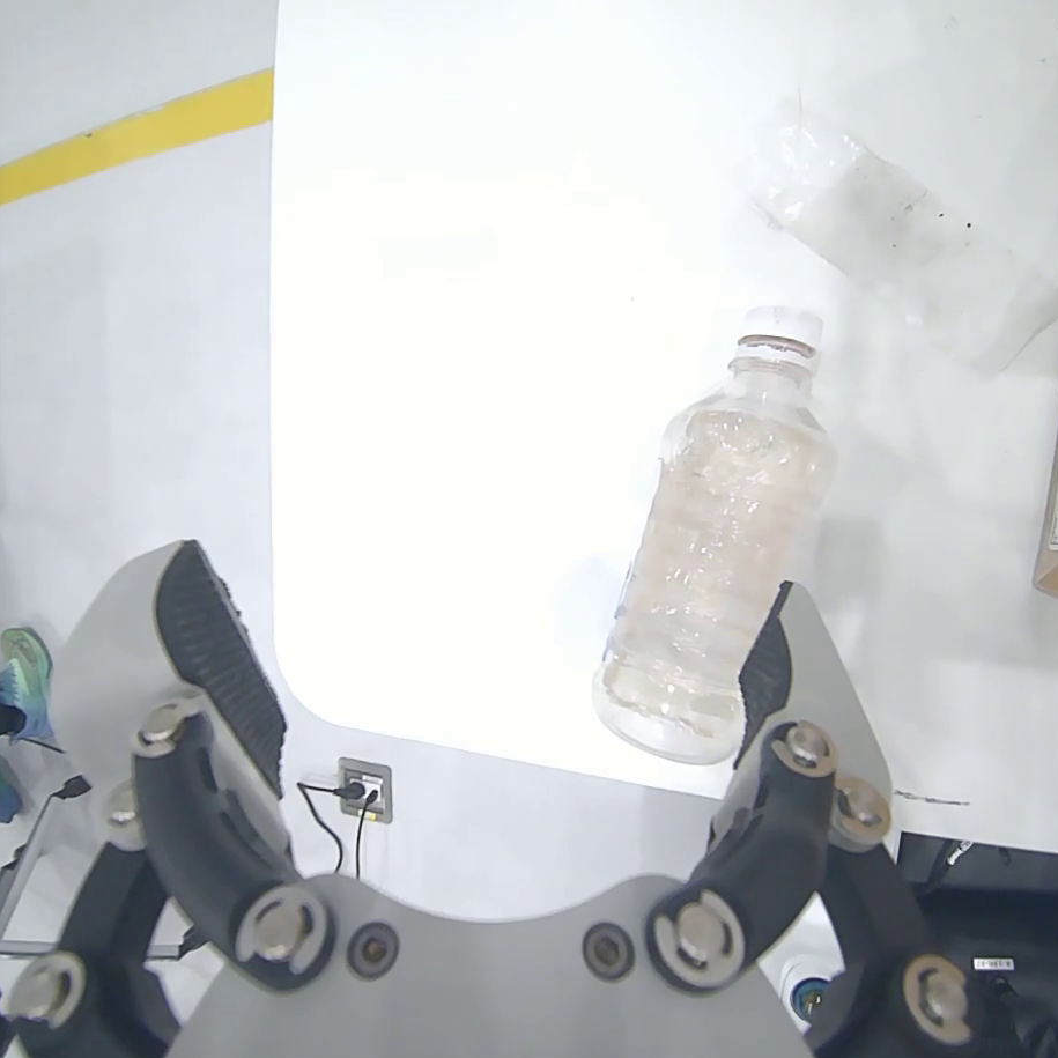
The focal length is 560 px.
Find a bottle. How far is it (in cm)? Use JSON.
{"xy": [745, 459], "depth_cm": 19.9}
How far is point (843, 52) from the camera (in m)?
0.221
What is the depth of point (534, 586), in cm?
29.1
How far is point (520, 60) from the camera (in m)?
0.264
